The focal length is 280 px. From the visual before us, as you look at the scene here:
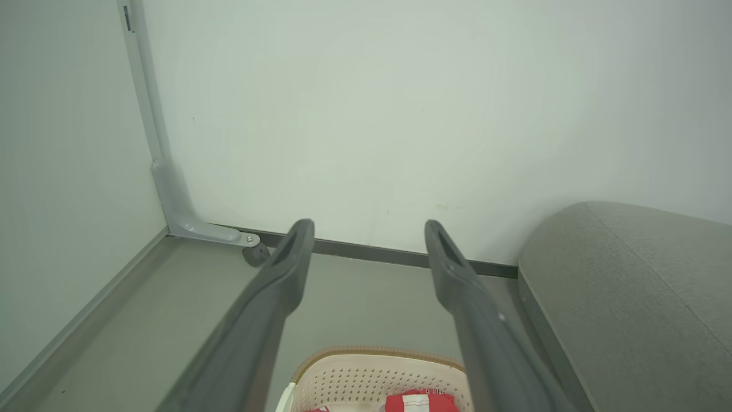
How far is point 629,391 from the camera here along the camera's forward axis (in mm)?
406

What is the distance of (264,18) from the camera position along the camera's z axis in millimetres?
470

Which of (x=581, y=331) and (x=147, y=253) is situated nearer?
(x=581, y=331)

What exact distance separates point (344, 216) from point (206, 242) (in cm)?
37.5

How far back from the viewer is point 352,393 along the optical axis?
0.49 meters

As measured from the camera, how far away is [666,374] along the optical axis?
367 mm

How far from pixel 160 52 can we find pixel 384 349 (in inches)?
26.25

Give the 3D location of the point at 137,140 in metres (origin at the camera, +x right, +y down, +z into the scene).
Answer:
(-0.441, -0.151, 0.521)

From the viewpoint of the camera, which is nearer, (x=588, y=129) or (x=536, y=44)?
(x=536, y=44)

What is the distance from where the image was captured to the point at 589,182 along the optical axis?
0.64 m

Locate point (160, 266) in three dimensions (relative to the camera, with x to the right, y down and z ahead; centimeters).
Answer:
(-48.5, 11.3, 64.4)

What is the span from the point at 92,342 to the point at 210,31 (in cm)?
60.5

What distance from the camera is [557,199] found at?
672 millimetres

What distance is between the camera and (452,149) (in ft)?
1.98

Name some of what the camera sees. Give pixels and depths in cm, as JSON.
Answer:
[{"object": "basket", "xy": [366, 377], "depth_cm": 47.1}]

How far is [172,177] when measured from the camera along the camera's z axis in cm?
60.9

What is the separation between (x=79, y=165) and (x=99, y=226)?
0.11 m

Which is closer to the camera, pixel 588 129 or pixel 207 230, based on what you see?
pixel 588 129
